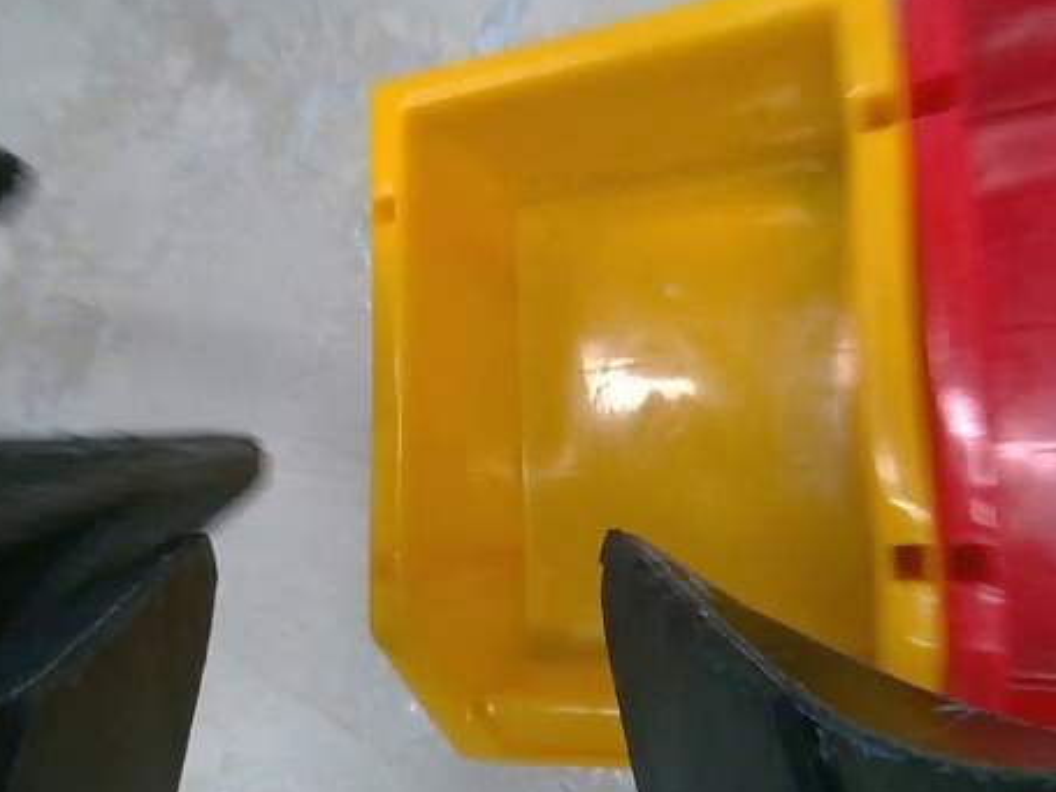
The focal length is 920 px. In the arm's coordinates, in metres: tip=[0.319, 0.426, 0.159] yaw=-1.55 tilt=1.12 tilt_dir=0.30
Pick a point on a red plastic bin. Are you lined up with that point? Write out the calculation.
Red plastic bin: pixel (1020, 1)
Where the gripper would land if it went straight down: (638, 576)
Gap right in the image ≈ 0.101 m
Gap up in the image ≈ 0.111 m
Image right, in the arm's axes = (cos(yaw), sin(yaw)) = (cos(-1.55), sin(-1.55)) = (0.021, -1.000)
Image up, in the arm's axes = (-sin(yaw), cos(yaw)) = (1.000, 0.021)
Move = gap right × image right + gap up × image up = 0.101 × (0.021, -1.000) + 0.111 × (1.000, 0.021) = (0.113, -0.099) m
New position = tip + move = (0.319, 0.426) + (0.113, -0.099) = (0.432, 0.327) m
Length of the move = √(0.113² + (-0.099)²) = 0.150 m
Lined up (within 0.02 m)? 0.150 ≥ 0.02, so no
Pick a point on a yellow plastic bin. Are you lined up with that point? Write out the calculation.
Yellow plastic bin: pixel (648, 314)
Where the gripper would land if it went straight down: (638, 576)
Gap right in the image ≈ 0.008 m
Gap up in the image ≈ 0.077 m
Image right, in the arm's axes = (cos(yaw), sin(yaw)) = (cos(-1.55), sin(-1.55)) = (0.021, -1.000)
Image up, in the arm's axes = (-sin(yaw), cos(yaw)) = (1.000, 0.021)
Move = gap right × image right + gap up × image up = 0.008 × (0.021, -1.000) + 0.077 × (1.000, 0.021) = (0.077, -0.006) m
New position = tip + move = (0.319, 0.426) + (0.077, -0.006) = (0.396, 0.420) m
Length of the move = √(0.077² + (-0.006)²) = 0.077 m
Lined up (within 0.02 m)? 0.077 ≥ 0.02, so no
